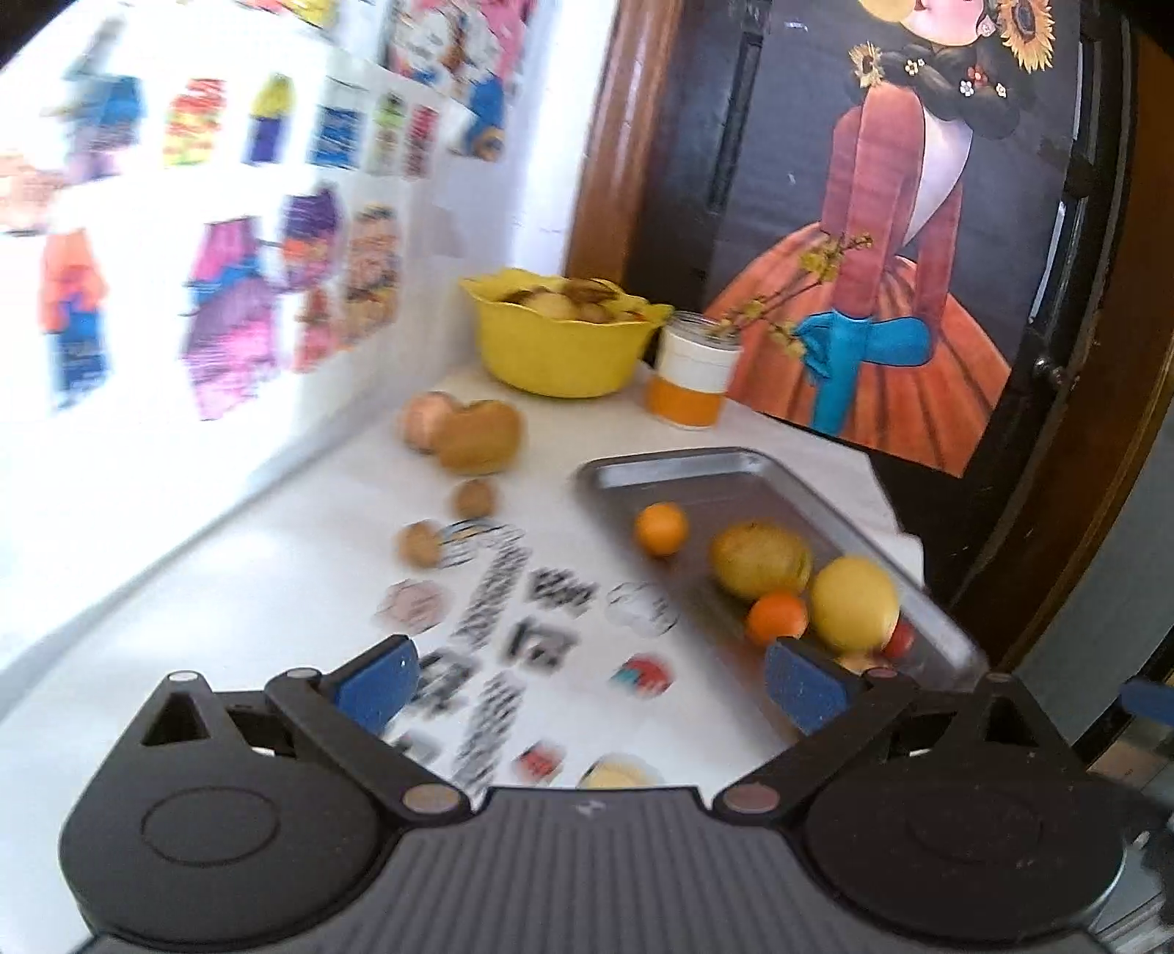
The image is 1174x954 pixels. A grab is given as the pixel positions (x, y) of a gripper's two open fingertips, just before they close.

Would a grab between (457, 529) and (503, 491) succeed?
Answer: Yes

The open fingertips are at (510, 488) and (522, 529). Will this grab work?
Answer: No

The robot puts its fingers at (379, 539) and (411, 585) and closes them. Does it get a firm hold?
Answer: No

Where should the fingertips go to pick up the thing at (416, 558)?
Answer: [[383, 553], [459, 555]]

